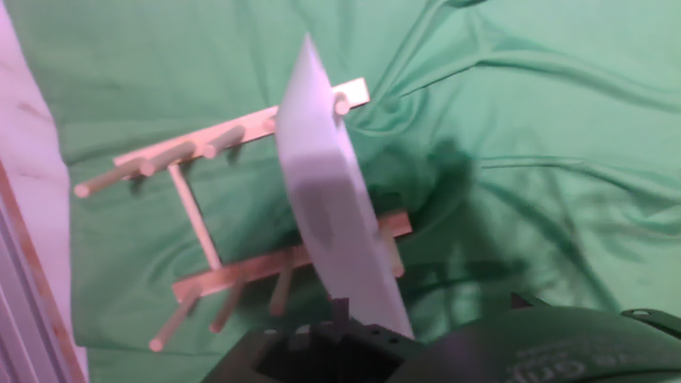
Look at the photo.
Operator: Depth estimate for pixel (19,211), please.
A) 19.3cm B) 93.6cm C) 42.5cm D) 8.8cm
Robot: C) 42.5cm
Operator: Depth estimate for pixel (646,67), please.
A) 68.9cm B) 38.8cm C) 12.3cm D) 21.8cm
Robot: B) 38.8cm
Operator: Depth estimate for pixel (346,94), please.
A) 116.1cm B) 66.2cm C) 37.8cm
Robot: C) 37.8cm
